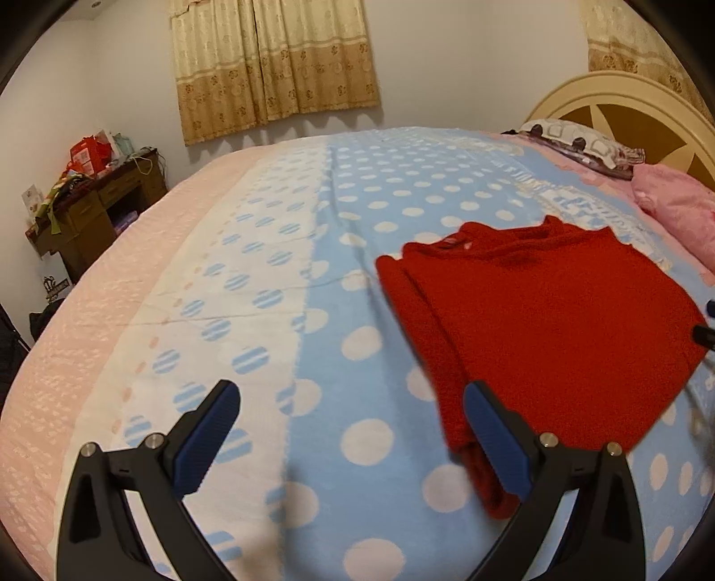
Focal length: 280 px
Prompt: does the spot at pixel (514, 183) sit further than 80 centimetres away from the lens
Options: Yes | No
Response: No

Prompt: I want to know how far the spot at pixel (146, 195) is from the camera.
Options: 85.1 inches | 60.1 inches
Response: 60.1 inches

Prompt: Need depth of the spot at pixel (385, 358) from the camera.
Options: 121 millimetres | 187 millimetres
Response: 187 millimetres

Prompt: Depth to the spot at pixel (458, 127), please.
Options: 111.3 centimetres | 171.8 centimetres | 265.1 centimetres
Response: 171.8 centimetres

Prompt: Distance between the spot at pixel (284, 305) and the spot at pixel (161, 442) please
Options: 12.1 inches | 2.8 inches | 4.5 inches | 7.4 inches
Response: 7.4 inches

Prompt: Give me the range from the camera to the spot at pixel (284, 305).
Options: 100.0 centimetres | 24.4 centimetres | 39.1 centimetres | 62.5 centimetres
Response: 24.4 centimetres

